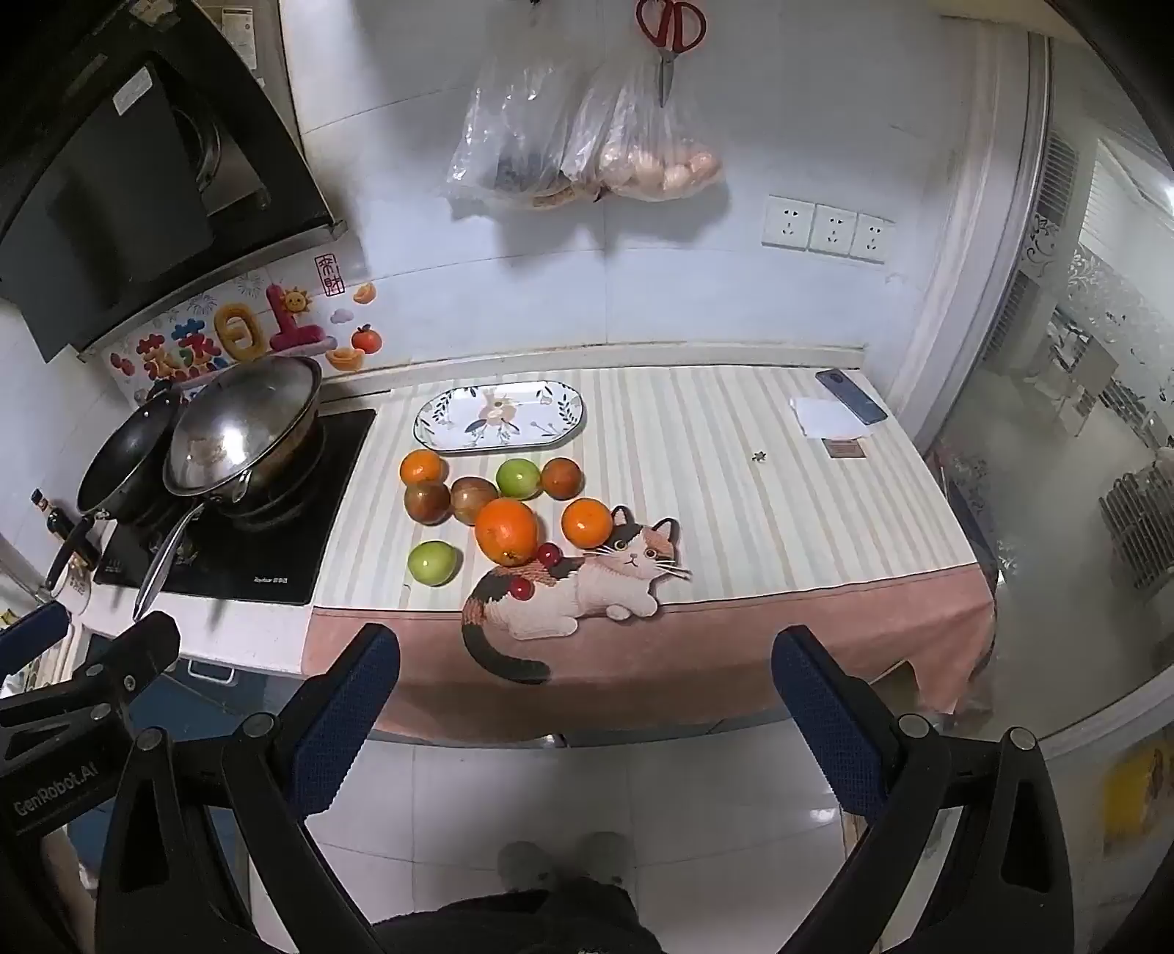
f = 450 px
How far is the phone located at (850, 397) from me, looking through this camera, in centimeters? ~74.3 cm
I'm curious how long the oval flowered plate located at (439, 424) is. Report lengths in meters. ~0.285 m
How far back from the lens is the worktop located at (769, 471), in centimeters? ~63.7 cm
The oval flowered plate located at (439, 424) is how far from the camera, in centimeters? ~71.3 cm
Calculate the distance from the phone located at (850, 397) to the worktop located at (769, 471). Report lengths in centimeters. ~29.7 cm
